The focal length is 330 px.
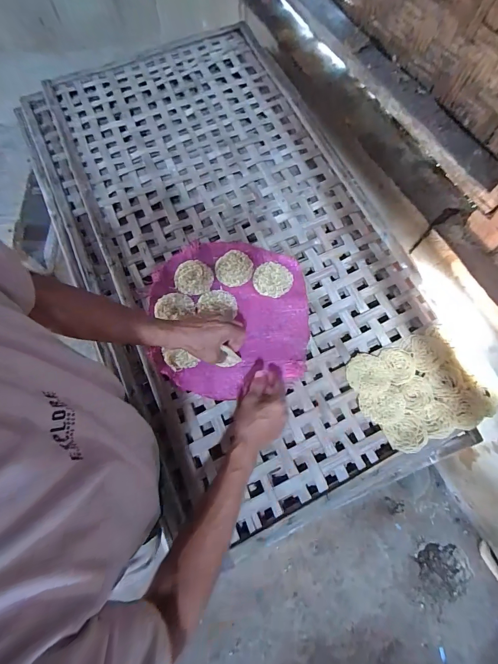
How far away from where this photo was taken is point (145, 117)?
32.93 inches

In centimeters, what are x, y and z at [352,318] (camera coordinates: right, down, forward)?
(21.2, -2.8, 67.8)

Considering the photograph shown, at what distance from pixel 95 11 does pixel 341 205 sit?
1707mm

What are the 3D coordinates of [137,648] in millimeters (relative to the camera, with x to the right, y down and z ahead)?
(-90, 258, 268)

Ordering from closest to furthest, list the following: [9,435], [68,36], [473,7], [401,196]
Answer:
[9,435] → [473,7] → [401,196] → [68,36]

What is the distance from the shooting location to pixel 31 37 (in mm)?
1500

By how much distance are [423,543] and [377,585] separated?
0.228 m

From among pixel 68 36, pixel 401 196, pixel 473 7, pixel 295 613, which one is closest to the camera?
pixel 473 7

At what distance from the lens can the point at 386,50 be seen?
802mm

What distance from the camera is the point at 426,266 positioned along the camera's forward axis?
2.731ft

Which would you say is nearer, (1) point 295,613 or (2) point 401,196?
(2) point 401,196

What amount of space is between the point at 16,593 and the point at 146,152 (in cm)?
86.2

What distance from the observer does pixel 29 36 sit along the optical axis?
1.492 meters

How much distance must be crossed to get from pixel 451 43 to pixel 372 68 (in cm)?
18.7

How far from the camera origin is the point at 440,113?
0.772 meters

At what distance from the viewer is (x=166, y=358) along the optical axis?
0.619m

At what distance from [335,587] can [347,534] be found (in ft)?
0.560

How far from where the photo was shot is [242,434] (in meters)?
0.486

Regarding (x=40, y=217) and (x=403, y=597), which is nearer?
(x=403, y=597)

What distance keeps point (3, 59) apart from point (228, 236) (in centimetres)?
163.9

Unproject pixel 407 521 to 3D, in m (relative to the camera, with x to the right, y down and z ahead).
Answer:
(0.590, 0.708, 1.229)

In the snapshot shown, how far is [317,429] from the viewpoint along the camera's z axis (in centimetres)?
60.0

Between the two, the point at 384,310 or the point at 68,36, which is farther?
the point at 68,36
